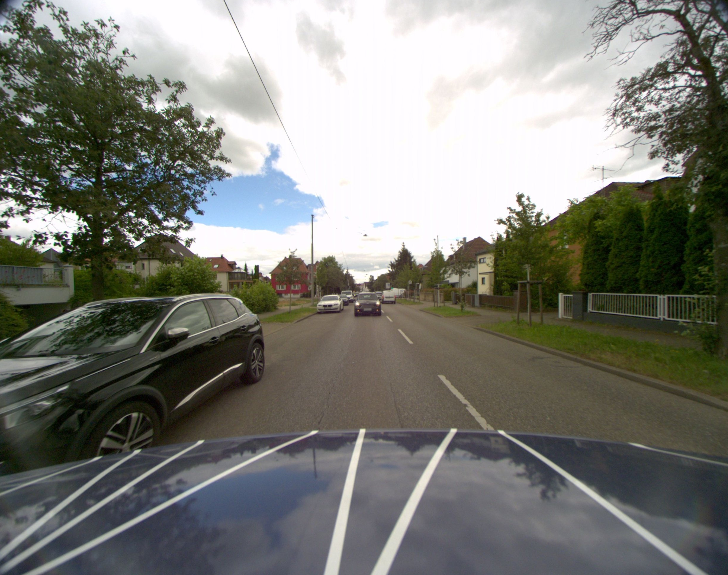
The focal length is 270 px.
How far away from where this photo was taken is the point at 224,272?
79.3 m

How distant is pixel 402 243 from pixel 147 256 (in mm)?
75999

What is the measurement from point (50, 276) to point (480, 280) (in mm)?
42520

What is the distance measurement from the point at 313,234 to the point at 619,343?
28577 millimetres

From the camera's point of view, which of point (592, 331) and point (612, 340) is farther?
point (592, 331)

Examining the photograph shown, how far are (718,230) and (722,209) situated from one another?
0.36 m

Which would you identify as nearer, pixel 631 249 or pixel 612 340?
pixel 612 340

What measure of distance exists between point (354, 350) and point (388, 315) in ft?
38.1

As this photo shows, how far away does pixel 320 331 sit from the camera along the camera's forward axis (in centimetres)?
1184

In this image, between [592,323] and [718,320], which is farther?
[592,323]

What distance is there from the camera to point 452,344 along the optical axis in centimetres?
856

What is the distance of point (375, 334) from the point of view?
404 inches

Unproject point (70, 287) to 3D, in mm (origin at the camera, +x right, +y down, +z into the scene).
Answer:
(-15353, 37, 14009)

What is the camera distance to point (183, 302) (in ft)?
51.2

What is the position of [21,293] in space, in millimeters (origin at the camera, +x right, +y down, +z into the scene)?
(-15289, 288, 11939)

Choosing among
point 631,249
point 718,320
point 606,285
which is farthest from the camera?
point 606,285

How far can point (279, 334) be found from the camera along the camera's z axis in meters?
11.6

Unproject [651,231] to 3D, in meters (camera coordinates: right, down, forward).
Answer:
(9.11, -1.76, 8.63)

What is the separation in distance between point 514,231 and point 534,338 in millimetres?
3992

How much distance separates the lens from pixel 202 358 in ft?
11.1

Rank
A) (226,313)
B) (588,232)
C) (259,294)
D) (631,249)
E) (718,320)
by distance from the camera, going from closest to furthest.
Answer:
(226,313) < (718,320) < (631,249) < (588,232) < (259,294)

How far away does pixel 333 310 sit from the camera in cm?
2108

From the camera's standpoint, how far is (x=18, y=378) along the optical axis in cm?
228
